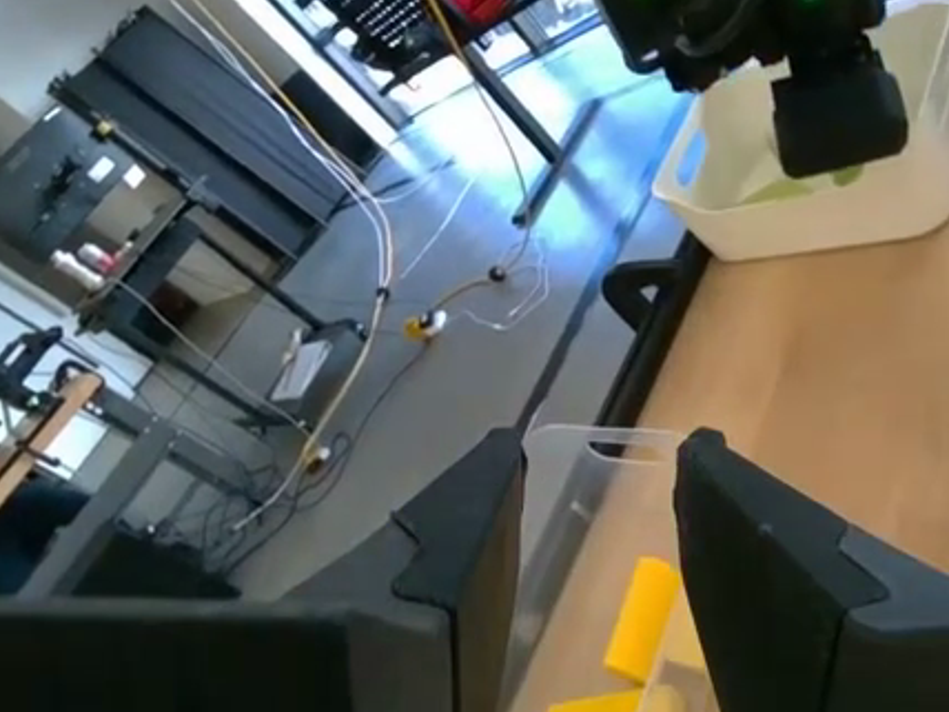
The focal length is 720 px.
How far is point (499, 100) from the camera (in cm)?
281.8
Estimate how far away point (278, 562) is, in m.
2.48
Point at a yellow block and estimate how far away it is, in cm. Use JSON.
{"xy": [652, 588], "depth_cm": 39.5}
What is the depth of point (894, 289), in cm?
46.1
